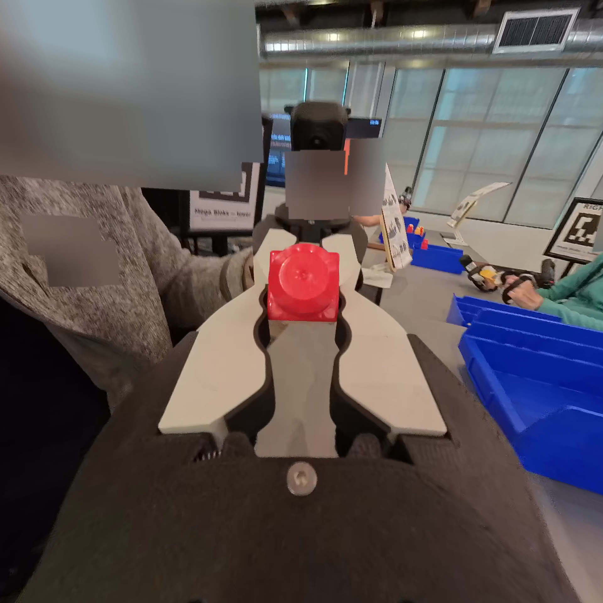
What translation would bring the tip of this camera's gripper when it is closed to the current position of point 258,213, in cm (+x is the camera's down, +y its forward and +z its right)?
(-25.3, 60.2, -12.7)

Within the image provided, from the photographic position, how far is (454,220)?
200.1cm

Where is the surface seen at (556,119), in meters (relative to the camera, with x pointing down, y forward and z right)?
(-2.565, 3.571, 3.597)

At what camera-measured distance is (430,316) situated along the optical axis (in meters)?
0.87

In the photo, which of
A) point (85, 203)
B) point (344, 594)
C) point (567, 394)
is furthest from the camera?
point (567, 394)

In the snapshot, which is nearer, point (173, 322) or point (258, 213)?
point (173, 322)

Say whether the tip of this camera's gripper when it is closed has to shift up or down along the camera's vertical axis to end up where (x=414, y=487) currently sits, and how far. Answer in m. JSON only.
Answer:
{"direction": "down", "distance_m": 0.044}

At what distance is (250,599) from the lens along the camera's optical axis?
0.122 ft

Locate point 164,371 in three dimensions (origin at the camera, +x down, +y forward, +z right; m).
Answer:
(0.021, 0.077, -0.042)

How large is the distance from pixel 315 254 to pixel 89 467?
3.28 inches

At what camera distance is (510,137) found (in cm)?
379.7

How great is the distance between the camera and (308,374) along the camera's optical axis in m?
0.37

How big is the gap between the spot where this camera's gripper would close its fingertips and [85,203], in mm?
258

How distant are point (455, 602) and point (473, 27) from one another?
4842mm

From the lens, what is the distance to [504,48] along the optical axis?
2921mm

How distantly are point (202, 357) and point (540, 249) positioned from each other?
18.432 feet

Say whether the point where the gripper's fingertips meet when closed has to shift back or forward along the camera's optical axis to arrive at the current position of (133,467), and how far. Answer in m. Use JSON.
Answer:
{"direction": "back", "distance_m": 0.090}

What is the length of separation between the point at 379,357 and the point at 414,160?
5.18 m

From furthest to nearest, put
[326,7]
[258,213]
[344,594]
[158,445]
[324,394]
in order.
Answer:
[326,7], [258,213], [324,394], [158,445], [344,594]

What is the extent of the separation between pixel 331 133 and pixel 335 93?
5.25 metres

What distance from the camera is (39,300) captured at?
200 mm

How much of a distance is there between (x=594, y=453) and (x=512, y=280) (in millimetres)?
849

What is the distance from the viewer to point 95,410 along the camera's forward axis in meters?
0.25

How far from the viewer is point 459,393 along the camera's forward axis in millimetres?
72

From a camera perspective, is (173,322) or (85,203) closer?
(85,203)

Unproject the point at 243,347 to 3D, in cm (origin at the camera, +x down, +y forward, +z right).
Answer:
(1.6, 8.6, -2.0)

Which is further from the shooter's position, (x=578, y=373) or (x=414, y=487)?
(x=578, y=373)
